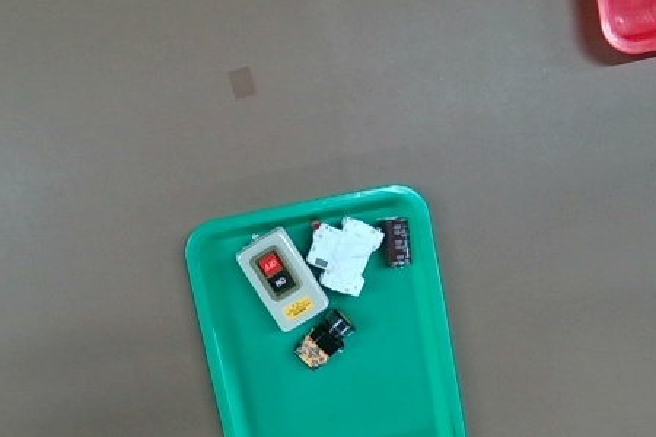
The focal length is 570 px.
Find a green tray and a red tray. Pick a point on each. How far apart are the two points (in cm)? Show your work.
Green tray: pixel (333, 430), depth: about 65.3 cm
Red tray: pixel (643, 21), depth: about 59.1 cm
Offset across the image: about 55.3 cm
Depth offset = 65.3 - 59.1 = 6.2 cm
Total distance = sqrt(offset across the image^2 + depth offset^2) = sqrt(55.3^2 + 6.2^2) = 55.6 cm
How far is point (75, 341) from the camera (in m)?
0.643
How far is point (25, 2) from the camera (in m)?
0.596
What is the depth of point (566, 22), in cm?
59.2
